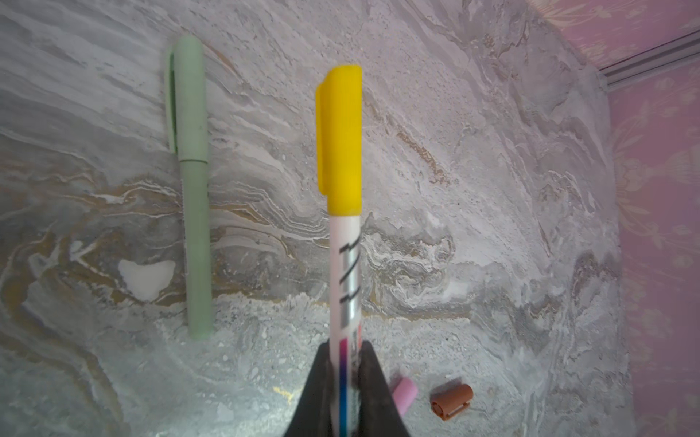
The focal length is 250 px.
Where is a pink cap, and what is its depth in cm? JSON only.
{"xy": [407, 390], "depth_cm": 17.6}
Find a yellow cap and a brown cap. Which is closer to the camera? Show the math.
Yellow cap: pixel (339, 91), depth ~ 7.0 cm
Brown cap: pixel (450, 401), depth ~ 20.1 cm
Compare the depths: 7.0 < 20.1
Answer: yellow cap
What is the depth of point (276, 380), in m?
0.141
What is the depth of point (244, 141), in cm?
14.1
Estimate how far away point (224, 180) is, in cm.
13.4
